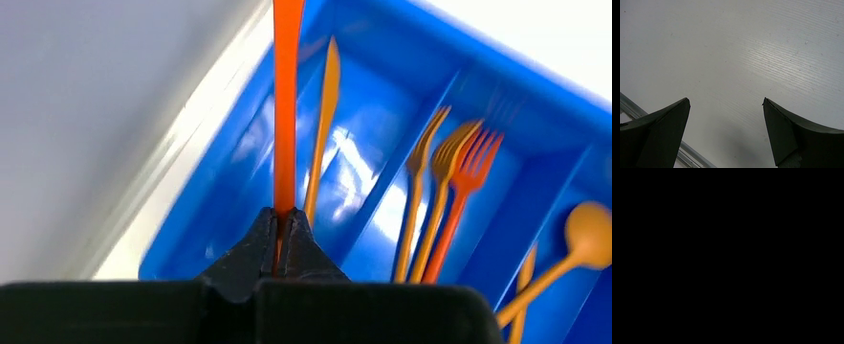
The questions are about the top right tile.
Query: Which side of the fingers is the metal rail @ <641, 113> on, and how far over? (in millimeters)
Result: left 225mm
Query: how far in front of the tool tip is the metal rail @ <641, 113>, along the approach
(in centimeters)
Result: 8.0cm
